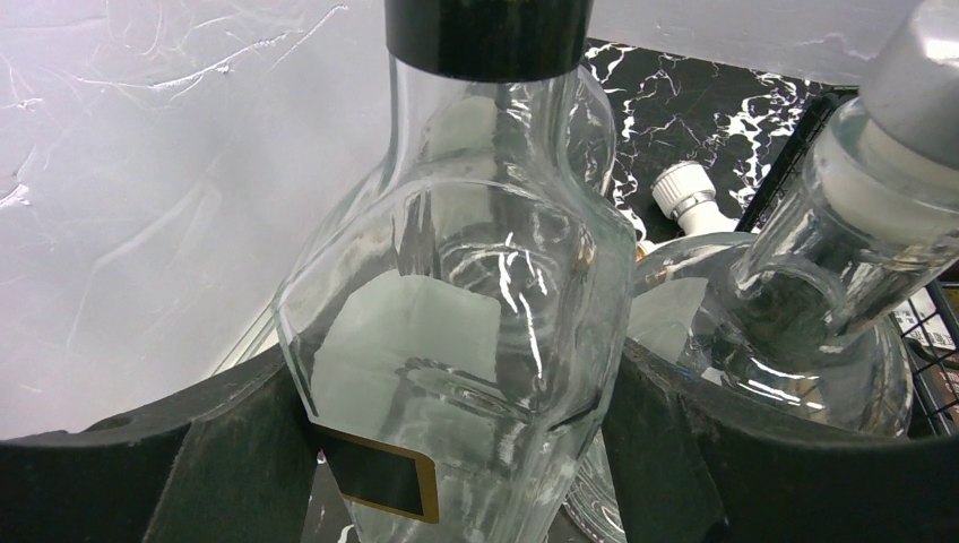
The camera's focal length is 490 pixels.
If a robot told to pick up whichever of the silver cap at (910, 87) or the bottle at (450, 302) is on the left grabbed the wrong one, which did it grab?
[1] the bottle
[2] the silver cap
2
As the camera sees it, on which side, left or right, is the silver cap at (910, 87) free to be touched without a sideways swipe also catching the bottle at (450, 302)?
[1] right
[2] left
1
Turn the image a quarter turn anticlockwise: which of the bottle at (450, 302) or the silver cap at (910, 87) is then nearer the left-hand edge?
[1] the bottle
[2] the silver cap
2
